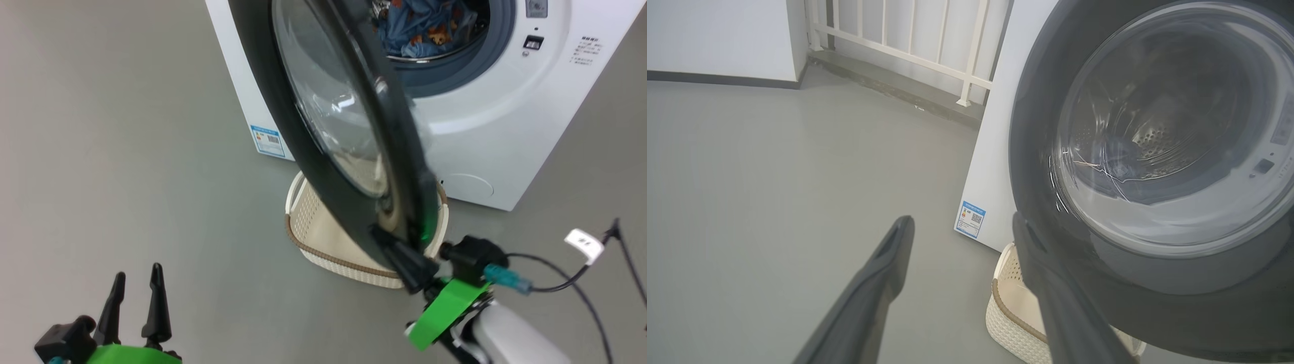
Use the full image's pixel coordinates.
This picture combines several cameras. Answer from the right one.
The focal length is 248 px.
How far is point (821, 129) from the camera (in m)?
0.996
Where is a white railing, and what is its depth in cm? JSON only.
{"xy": [910, 45], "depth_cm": 121.5}
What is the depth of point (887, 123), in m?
1.134
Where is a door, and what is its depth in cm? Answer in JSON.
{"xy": [1041, 127], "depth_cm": 46.4}
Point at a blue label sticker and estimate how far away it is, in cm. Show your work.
Pixel: (970, 218)
Edge pixels: (959, 216), (981, 224)
Span in the image = sqrt((981 - 959)^2 + (224 - 216)^2) = 23 px
True span ≈ 6.6 cm
Distance from the camera = focal length * true span / span in the image = 248 * 6.6 / 23 = 71.2 cm
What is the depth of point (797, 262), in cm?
52.3
